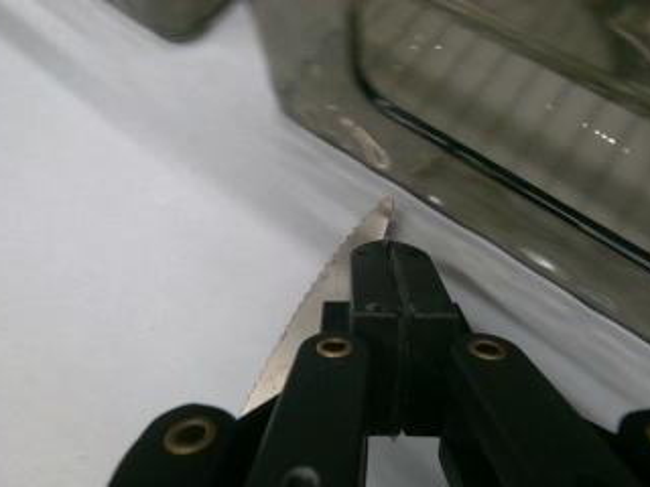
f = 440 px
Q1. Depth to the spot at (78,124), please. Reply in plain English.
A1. The spot at (78,124) has a depth from the camera of 13.5 cm.

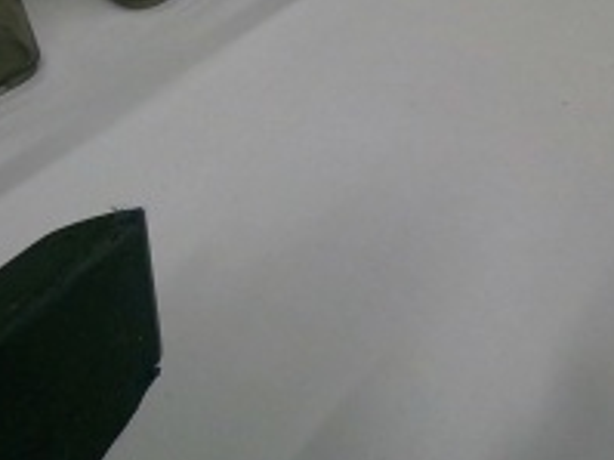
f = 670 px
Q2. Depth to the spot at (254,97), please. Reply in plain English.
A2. The spot at (254,97) has a depth from the camera of 19.6 cm.

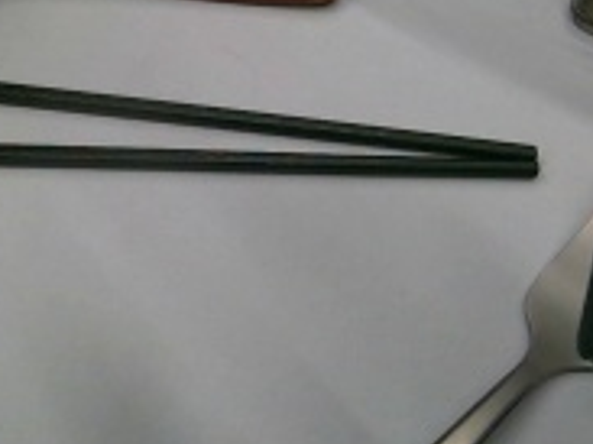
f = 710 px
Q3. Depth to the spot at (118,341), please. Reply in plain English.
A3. The spot at (118,341) has a depth from the camera of 15.1 cm.

